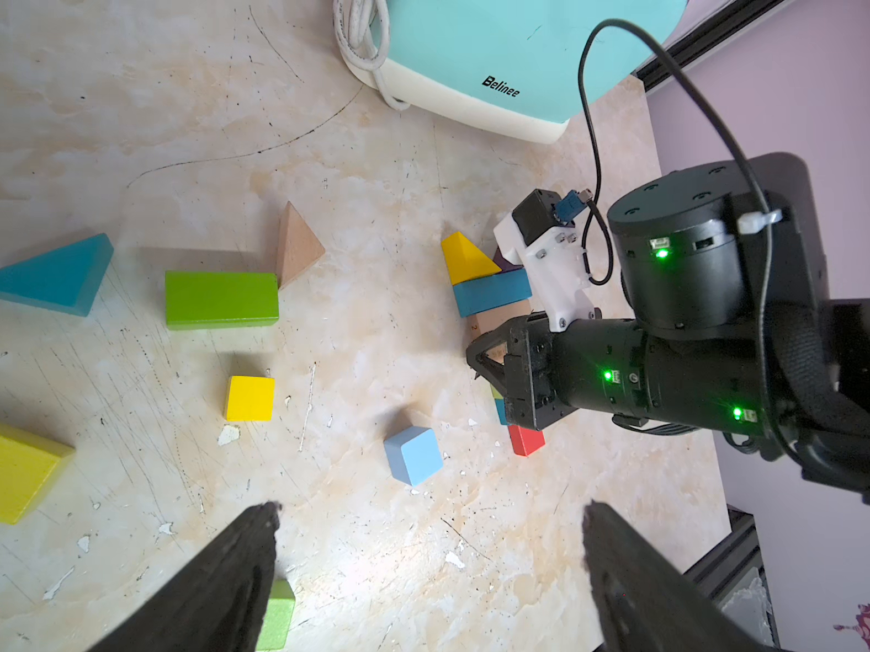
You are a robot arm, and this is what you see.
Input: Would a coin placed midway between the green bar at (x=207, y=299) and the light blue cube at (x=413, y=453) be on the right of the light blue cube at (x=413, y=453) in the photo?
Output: no
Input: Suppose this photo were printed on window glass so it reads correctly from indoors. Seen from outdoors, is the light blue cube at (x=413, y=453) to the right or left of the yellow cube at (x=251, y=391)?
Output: left
